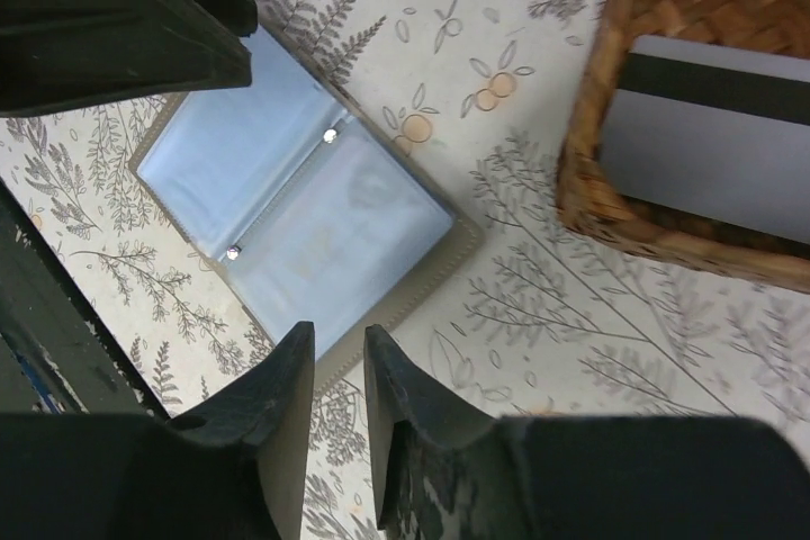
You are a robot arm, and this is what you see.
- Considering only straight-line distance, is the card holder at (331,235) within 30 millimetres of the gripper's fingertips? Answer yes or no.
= No.
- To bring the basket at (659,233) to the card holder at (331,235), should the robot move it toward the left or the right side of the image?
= left
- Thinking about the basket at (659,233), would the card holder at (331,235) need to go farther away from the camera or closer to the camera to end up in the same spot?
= closer
